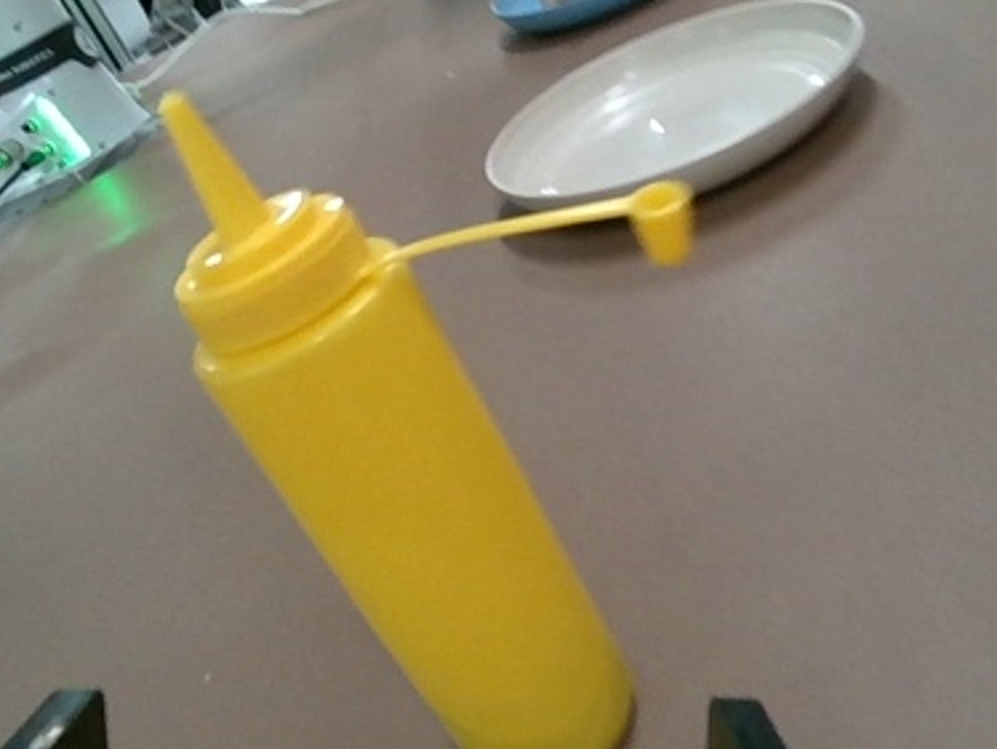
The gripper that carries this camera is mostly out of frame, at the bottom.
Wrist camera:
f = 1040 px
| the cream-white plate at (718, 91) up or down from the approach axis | up |
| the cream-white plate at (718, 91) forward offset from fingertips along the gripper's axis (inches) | 16 |
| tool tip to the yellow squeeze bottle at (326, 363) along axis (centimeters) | 3 |
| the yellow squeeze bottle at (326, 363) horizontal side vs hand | left |
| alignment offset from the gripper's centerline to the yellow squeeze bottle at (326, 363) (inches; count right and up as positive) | -1, 2 |
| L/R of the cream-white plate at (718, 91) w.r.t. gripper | right |
